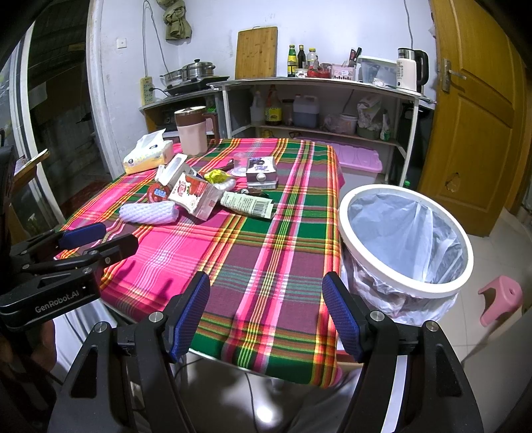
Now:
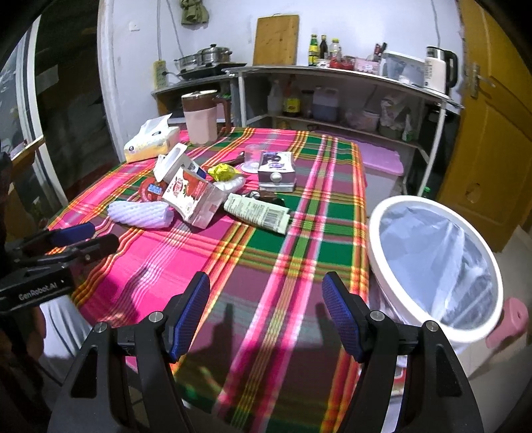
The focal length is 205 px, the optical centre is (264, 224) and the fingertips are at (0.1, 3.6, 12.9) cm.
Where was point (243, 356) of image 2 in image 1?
[244, 307]
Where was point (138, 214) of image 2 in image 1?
[148, 213]
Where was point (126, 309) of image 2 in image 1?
[144, 286]
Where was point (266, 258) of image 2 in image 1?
[257, 237]
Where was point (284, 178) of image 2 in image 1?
[268, 177]
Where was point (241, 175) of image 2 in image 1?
[232, 178]
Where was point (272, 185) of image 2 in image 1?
[258, 183]
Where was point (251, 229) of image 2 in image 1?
[244, 218]
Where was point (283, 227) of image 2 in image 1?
[268, 213]
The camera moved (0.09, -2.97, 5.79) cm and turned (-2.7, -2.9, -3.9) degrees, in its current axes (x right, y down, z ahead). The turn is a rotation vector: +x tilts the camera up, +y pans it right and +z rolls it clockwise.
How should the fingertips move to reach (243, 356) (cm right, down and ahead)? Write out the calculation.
Same point in image 1: (244, 307)
Lens distortion: too large to triangulate
Estimated depth ≈ 13.1 cm
Right of the camera ≈ -1.6 cm
Down from the camera ≈ 10.0 cm
Offset = (right, down, depth) - fingertips = (-1.6, 10.0, 13.1) - (0.1, 3.6, 12.9) = (-1.7, 6.4, 0.2) cm
Is that point where the fingertips would close? no
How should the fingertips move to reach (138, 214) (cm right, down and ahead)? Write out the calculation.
Same point in image 1: (148, 213)
Lens distortion: too large to triangulate
Estimated depth ≈ 23.1 cm
Right of the camera ≈ -16.5 cm
Down from the camera ≈ -1.3 cm
Offset = (right, down, depth) - fingertips = (-16.5, -1.3, 23.1) - (0.1, 3.6, 12.9) = (-16.6, -4.9, 10.2) cm
Is that point where the fingertips would close? no
